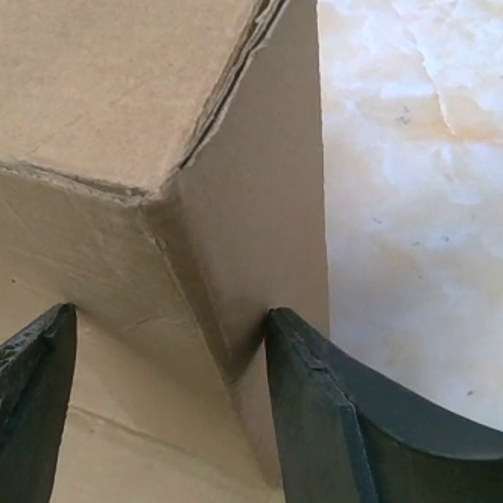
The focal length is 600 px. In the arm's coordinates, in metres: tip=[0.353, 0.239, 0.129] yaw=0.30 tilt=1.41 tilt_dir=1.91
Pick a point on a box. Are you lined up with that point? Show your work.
Box: pixel (76, 108)
Spot straight below the gripper: (164, 327)
Error right in the picture ≈ 0.004 m
Error up in the picture ≈ 0.009 m
Picture right, in the arm's axes = (cos(yaw), sin(yaw)) = (cos(0.30), sin(0.30)) = (0.955, 0.296)
Picture up, in the arm's axes = (-sin(yaw), cos(yaw)) = (-0.296, 0.955)
Move = error right * picture right + error up * picture up = 0.004 * (0.955, 0.296) + 0.009 * (-0.296, 0.955) = (0.001, 0.010) m
New position = tip + move = (0.353, 0.239) + (0.001, 0.010) = (0.354, 0.249) m
Distance to move = sqrt(0.001^2 + 0.010^2) = 0.010 m
Lined up (within 0.02 m)? 0.010 < 0.02, so yes
